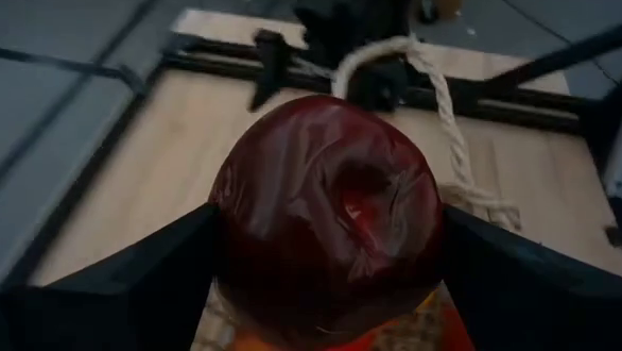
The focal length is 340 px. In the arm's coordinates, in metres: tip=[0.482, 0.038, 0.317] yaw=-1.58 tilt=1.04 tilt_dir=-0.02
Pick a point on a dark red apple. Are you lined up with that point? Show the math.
Dark red apple: at (329, 213)
Going straight down, the gripper lands at: (331, 222)
Offset right in the image: about -0.003 m
Offset up in the image: about -0.011 m (measured parallel to the ground, though from here the point appears above the landing spot)
Image right, in the arm's axes = (cos(yaw), sin(yaw)) = (cos(-1.58), sin(-1.58)) = (-0.009, -1.000)
Image up, in the arm's axes = (-sin(yaw), cos(yaw)) = (1.000, -0.009)
Move = offset right * image right + offset up * image up = -0.003 * (-0.009, -1.000) + (-0.011) * (1.000, -0.009) = (-0.011, 0.003) m
Target = tip + move = (0.482, 0.038) + (-0.011, 0.003) = (0.471, 0.041) m
Length of the move = sqrt((-0.011)^2 + 0.003^2) = 0.011 m
Lined up (within 0.02 m)? 0.011 < 0.02, so yes
